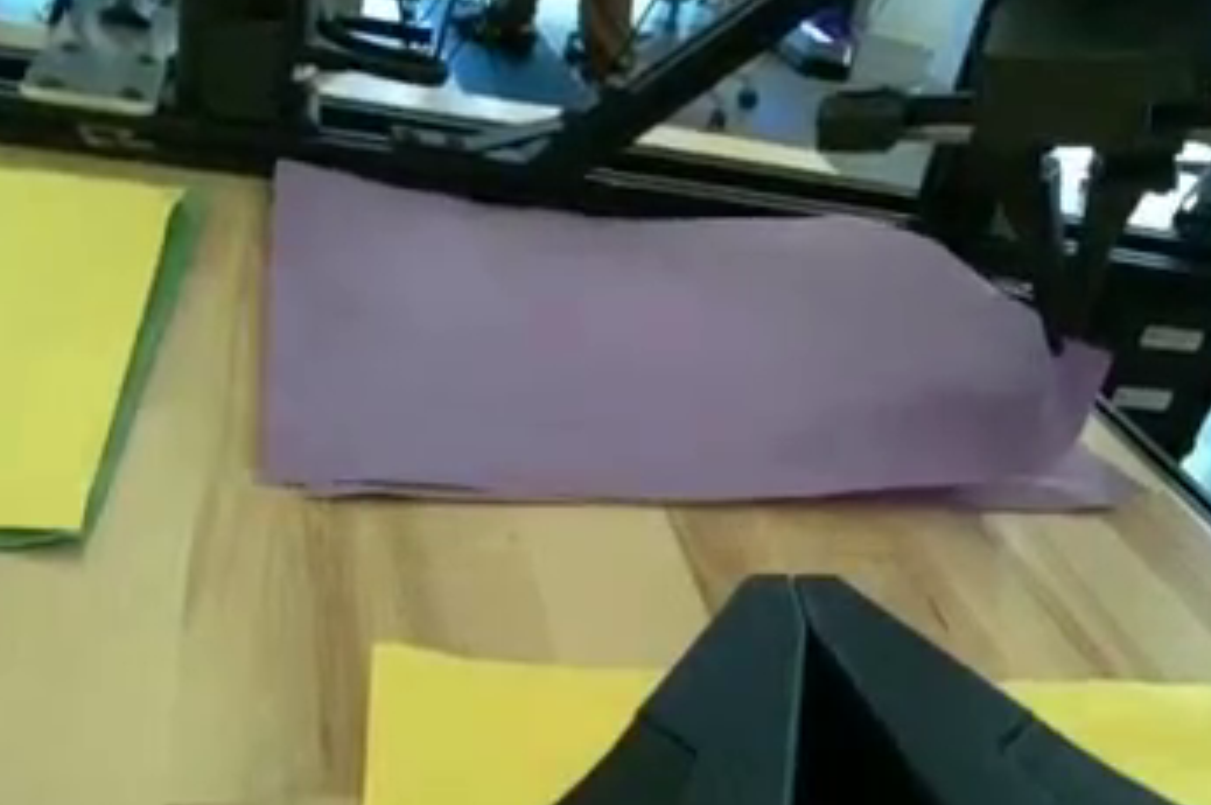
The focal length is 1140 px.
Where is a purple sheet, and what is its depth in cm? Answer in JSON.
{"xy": [523, 355], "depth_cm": 41.6}
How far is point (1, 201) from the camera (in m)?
0.41
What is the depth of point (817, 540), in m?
0.36
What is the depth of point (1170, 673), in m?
0.35
